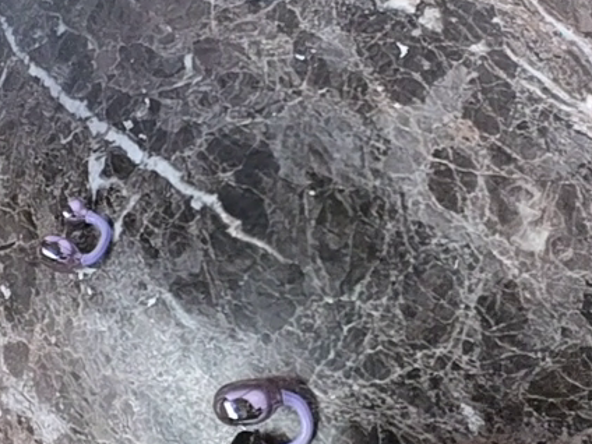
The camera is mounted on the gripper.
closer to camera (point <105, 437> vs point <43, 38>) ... Point <105, 437>.
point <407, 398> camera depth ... 4.8 in.
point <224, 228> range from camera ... 5.9 in.
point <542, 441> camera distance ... 4.2 in.
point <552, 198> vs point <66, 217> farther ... Point <66, 217>.
